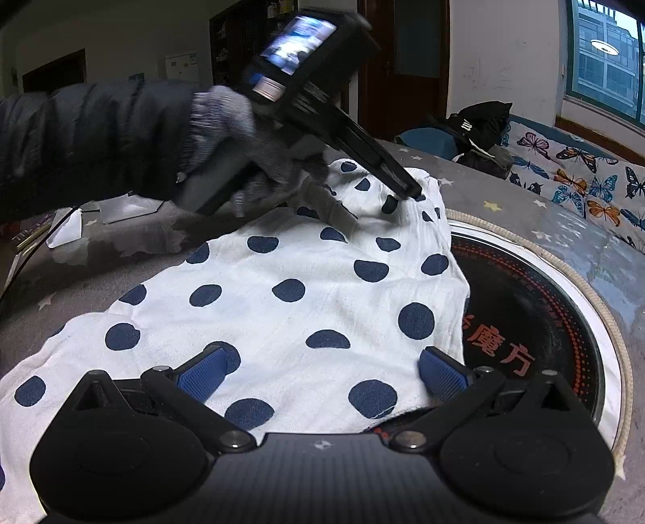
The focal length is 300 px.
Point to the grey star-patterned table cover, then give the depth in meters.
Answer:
(524,201), 0.333 meters

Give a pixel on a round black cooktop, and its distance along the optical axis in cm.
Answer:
(524, 322), 17.5 cm

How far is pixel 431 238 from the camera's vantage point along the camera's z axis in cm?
22.2

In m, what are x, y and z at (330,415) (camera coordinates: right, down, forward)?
(0.004, 0.059, 0.120)

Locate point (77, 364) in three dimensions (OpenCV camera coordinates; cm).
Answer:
(-12.6, 4.3, 11.1)

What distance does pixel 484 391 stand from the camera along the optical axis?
76mm

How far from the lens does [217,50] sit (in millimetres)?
3444

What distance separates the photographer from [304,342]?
0.154 meters

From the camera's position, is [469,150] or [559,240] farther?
[469,150]

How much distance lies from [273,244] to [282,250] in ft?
0.033

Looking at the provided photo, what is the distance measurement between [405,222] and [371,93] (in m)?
2.545

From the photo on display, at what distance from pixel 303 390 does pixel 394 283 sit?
3.49 inches

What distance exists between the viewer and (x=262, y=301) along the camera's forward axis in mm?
182

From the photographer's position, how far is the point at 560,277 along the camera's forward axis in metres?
0.209

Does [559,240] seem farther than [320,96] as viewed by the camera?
Yes

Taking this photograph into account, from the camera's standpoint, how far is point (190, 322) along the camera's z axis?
15.8 centimetres

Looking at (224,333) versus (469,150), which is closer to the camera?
(224,333)

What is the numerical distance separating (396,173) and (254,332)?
14.4cm

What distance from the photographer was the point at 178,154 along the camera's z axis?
182mm
